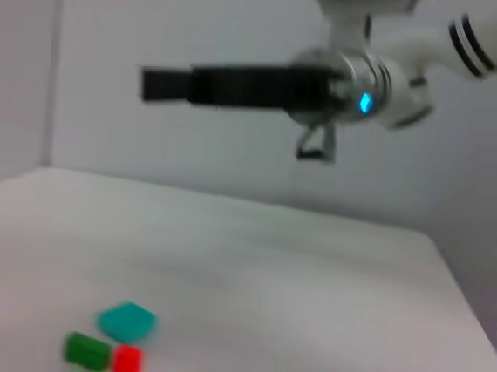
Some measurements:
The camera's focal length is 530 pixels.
1. Holding the camera still, in which sideways direction must the green block @ 85,351 be moved to be centred in the image?
right
2. Does the teal block @ 127,322 measure wider than 92 mm?
no
